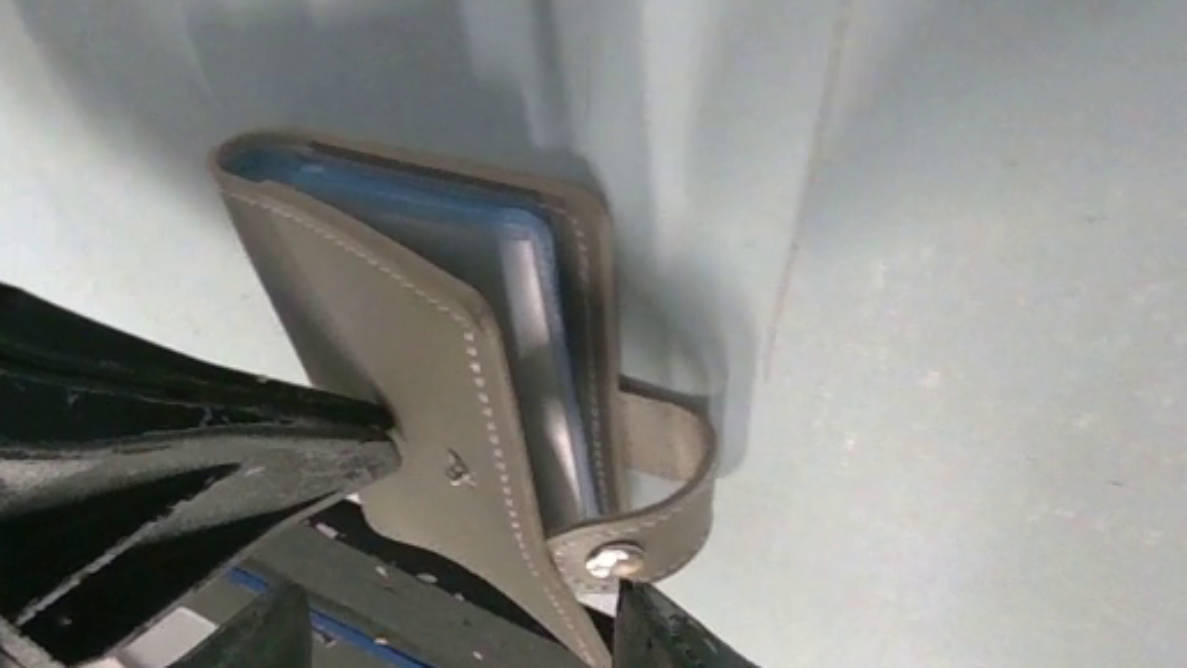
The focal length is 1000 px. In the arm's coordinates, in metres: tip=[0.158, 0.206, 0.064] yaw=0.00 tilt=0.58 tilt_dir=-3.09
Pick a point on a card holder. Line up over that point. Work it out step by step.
Card holder: at (433, 260)
Where the gripper would land: (618, 393)
Offset right in the image ≈ -0.034 m
Offset up in the image ≈ 0.019 m
Image right, in the arm's axes = (cos(yaw), sin(yaw)) = (cos(0.00), sin(0.00)) = (1.000, 0.000)
Image up, in the arm's axes = (-sin(yaw), cos(yaw)) = (0.000, 1.000)
Move = offset right × image right + offset up × image up = -0.034 × (1.000, 0.000) + 0.019 × (0.000, 1.000) = (-0.034, 0.019) m
New position = tip + move = (0.158, 0.206) + (-0.034, 0.019) = (0.124, 0.225) m
Distance to move = √((-0.034)² + 0.019²) = 0.039 m
Lined up to begin with (within 0.02 m)? 0.039 ≥ 0.02, so no
